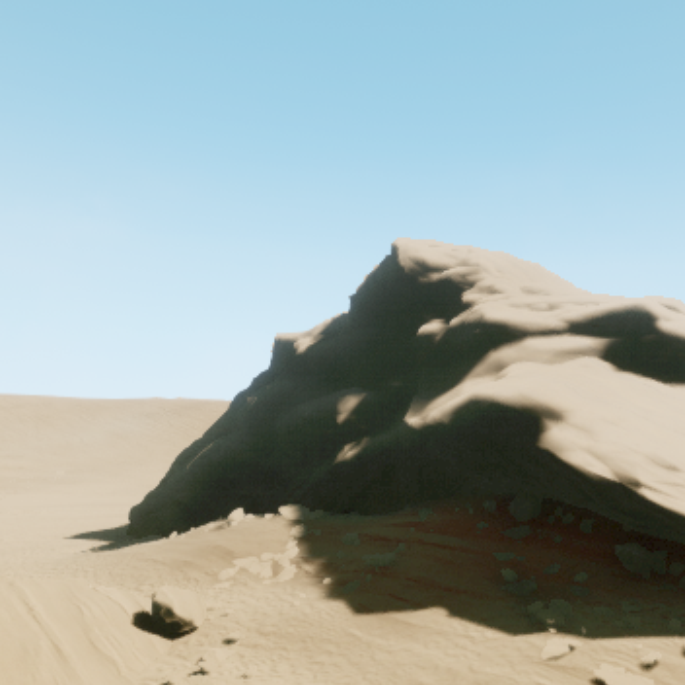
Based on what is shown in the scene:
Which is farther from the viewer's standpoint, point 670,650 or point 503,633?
point 503,633

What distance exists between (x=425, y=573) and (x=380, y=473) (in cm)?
1016

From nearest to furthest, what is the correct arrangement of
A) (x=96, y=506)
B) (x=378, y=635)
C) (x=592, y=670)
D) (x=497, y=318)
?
(x=592, y=670) < (x=378, y=635) < (x=497, y=318) < (x=96, y=506)

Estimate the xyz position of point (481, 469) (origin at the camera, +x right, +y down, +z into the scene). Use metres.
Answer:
(6.05, 5.50, 25.63)

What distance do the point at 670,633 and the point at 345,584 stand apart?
10.8 metres

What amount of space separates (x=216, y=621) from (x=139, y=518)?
22534 mm

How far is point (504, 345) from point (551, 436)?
10189 mm

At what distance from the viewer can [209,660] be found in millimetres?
17734

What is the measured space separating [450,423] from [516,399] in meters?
3.42

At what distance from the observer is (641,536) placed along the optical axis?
65.5 feet

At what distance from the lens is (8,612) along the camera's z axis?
17622mm

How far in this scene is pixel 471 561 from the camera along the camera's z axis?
68.8 ft

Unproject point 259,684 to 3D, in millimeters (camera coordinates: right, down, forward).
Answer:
(-2012, 8872, 16119)

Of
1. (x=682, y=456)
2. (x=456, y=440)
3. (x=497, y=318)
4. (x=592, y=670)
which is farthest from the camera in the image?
(x=497, y=318)

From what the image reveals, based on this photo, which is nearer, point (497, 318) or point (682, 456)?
point (682, 456)

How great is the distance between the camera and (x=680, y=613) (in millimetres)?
16110

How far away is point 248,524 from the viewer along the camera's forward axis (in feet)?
97.6

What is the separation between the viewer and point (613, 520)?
21118 millimetres

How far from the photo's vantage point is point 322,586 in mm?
22203

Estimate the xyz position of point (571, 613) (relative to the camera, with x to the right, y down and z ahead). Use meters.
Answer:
(6.72, 7.96, 17.02)

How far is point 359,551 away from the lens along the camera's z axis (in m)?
24.1

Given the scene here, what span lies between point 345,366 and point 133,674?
87.4 feet

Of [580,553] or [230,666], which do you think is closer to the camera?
[230,666]
